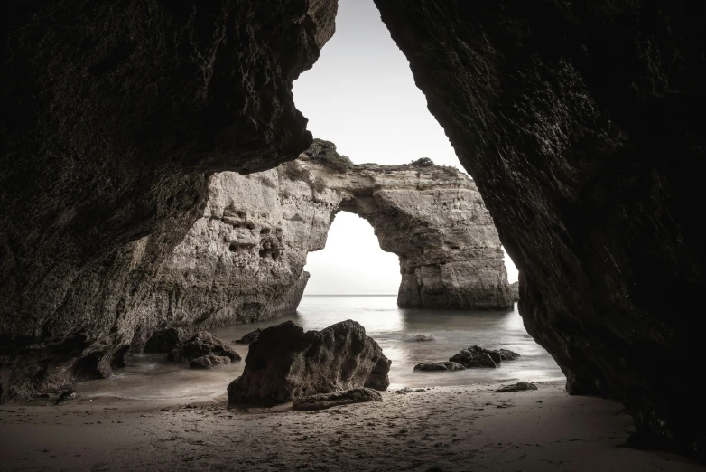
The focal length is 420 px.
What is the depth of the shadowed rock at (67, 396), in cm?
483.2
